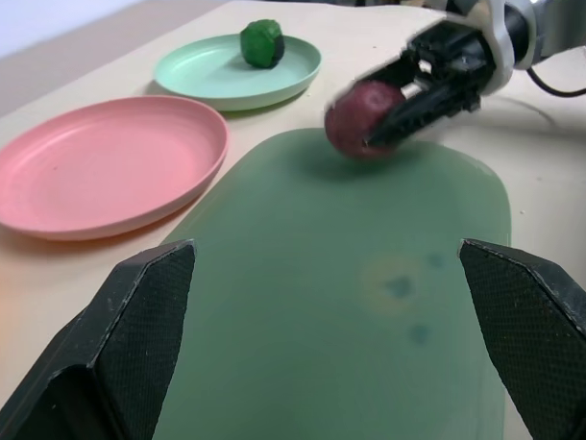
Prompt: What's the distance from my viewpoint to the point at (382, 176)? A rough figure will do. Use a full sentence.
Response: From where the picture was taken, the point at (382, 176) is about 30 cm away.

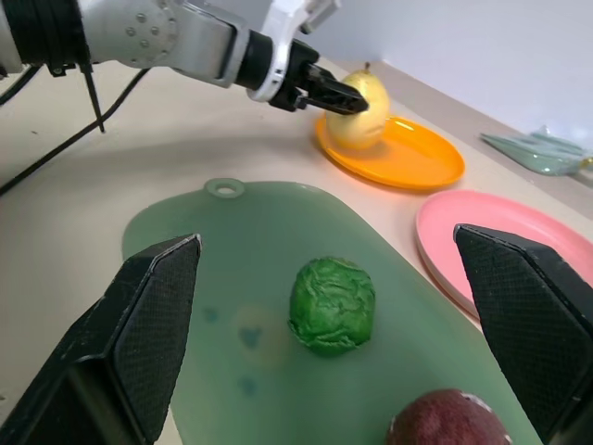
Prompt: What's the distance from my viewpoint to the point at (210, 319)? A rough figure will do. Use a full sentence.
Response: From where the picture was taken, the point at (210, 319) is about 24 cm away.

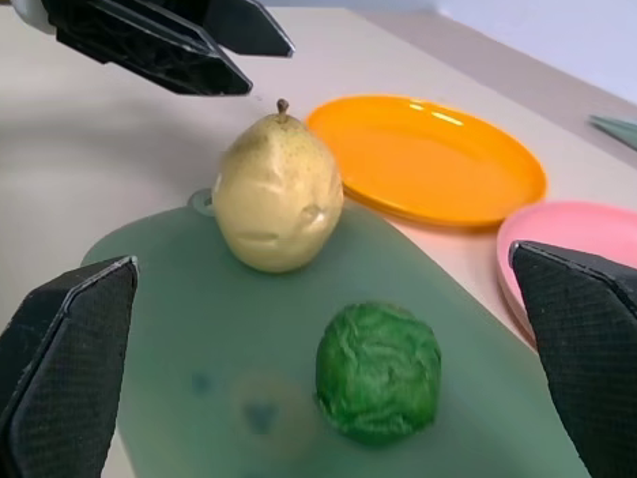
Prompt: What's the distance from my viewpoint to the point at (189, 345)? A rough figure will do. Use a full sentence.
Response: From where the picture was taken, the point at (189, 345) is about 26 cm away.

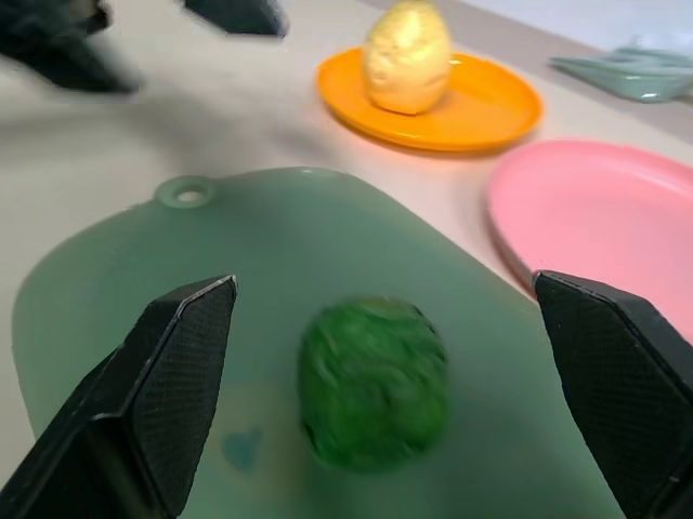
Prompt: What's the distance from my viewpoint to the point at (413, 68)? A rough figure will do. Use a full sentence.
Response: From where the picture was taken, the point at (413, 68) is about 32 cm away.

